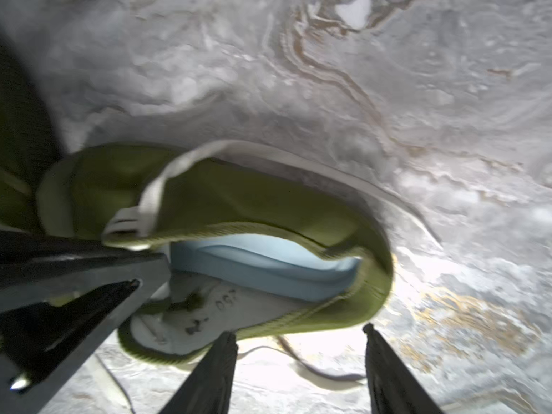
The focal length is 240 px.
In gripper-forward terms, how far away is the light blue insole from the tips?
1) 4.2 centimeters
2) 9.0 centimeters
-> 2)
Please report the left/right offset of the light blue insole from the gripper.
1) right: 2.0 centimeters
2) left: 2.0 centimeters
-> 2)
